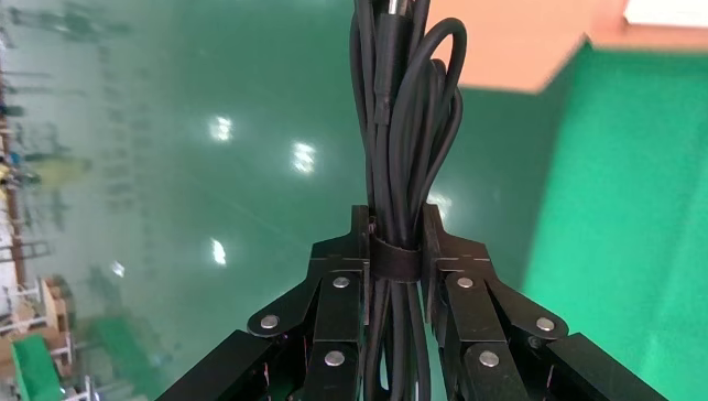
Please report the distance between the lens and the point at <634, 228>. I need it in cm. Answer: 37.4 cm
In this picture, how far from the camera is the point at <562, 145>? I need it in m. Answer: 0.404 m
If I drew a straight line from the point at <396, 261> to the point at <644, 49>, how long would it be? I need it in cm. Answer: 30.7 cm
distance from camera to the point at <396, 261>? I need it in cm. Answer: 15.2 cm
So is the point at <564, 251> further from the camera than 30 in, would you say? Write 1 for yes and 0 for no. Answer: 0
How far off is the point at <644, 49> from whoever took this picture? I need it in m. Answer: 0.345 m
